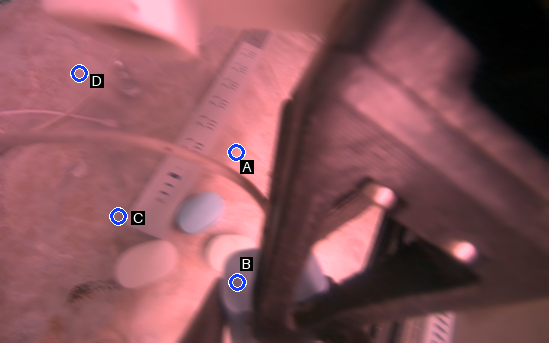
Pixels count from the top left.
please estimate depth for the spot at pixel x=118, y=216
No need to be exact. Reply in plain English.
Seen from the camera, the spot at pixel x=118, y=216 lies at a depth of 24 cm.
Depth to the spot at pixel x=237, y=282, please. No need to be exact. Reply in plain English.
The depth of the spot at pixel x=237, y=282 is 7 cm.
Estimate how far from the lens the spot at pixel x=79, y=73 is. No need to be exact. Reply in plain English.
The distance between the lens and the spot at pixel x=79, y=73 is 30 cm.
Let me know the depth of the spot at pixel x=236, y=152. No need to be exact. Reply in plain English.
Looking through the camera, the spot at pixel x=236, y=152 is about 32 cm away.
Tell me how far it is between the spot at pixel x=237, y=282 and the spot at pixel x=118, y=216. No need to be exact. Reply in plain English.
The estimated distance from the spot at pixel x=118, y=216 to the spot at pixel x=237, y=282 is 25 cm.
